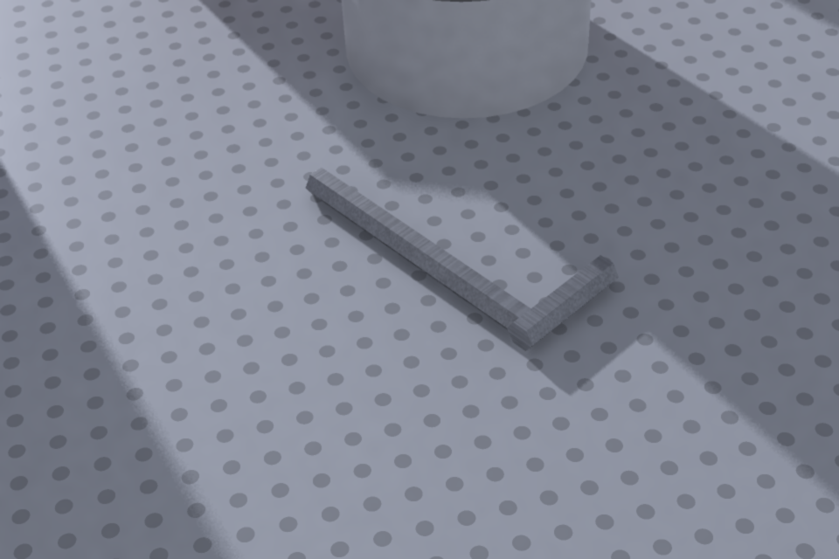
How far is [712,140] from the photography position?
0.374 meters

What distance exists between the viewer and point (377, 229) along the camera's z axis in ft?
1.131

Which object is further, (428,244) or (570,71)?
(570,71)

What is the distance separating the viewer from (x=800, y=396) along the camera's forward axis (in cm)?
30.7

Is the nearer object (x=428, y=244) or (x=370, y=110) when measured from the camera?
(x=428, y=244)

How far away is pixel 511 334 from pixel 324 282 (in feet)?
0.171

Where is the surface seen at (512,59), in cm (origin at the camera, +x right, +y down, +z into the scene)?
(2.6, -6.3, 37.3)

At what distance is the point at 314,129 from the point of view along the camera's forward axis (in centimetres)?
38.4

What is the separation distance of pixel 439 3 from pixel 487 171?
48 mm

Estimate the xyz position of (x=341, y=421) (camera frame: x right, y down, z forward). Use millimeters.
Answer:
(-18, 33, 307)

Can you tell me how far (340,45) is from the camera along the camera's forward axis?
1.358 feet

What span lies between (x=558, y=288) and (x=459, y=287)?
2.5 centimetres

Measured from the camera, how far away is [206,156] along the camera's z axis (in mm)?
377

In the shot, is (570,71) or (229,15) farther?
(229,15)

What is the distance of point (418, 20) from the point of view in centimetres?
36.5

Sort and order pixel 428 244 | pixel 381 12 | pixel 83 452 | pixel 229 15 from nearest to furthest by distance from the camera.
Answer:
pixel 83 452, pixel 428 244, pixel 381 12, pixel 229 15

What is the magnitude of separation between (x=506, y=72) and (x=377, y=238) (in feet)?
0.222

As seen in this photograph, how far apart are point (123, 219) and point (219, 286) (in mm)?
40

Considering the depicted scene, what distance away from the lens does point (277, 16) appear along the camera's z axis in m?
0.427

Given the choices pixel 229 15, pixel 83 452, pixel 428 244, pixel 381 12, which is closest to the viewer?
pixel 83 452

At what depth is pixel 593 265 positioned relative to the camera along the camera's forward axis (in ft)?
1.082

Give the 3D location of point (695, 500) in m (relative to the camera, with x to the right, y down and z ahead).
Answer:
(0.060, 0.048, 0.287)
